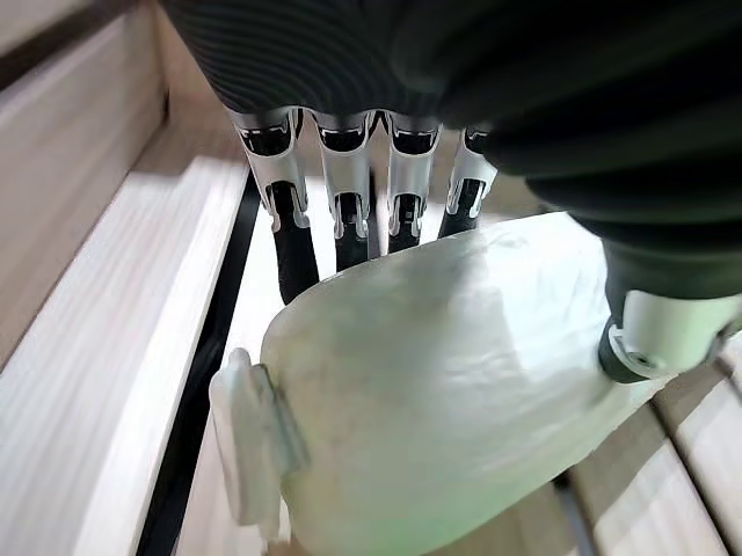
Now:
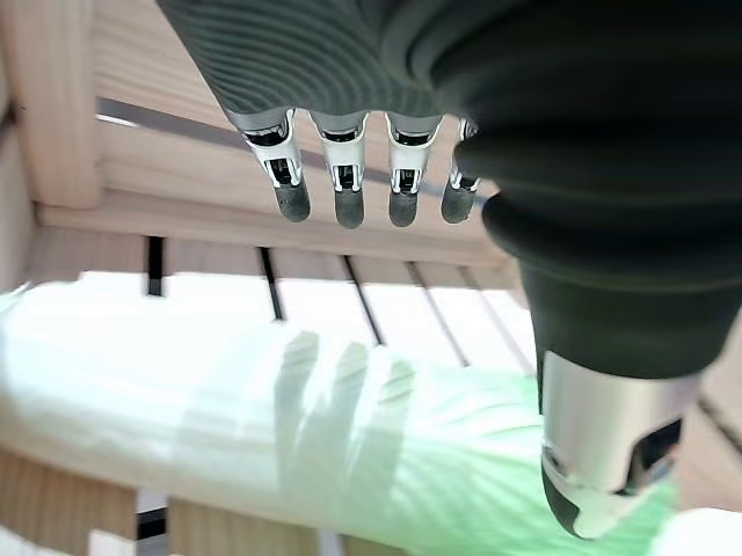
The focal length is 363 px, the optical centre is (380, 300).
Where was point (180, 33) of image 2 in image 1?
on the gripper
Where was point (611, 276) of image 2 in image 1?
on the gripper
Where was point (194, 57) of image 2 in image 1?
on the gripper
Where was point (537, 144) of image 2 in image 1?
on the gripper
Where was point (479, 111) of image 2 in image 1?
on the gripper
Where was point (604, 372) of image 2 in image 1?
on the gripper
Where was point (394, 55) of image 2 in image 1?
on the gripper
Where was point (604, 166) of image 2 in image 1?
on the gripper
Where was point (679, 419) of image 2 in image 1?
on the gripper
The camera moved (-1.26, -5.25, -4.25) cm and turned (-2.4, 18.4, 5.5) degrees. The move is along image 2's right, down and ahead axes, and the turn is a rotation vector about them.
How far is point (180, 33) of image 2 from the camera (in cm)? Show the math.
Match in image 1: it moves with the camera, so can't triangulate
Depth ≈ 6.3 cm
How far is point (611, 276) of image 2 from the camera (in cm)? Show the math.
Match in image 1: it moves with the camera, so can't triangulate
Depth ≈ 5.2 cm
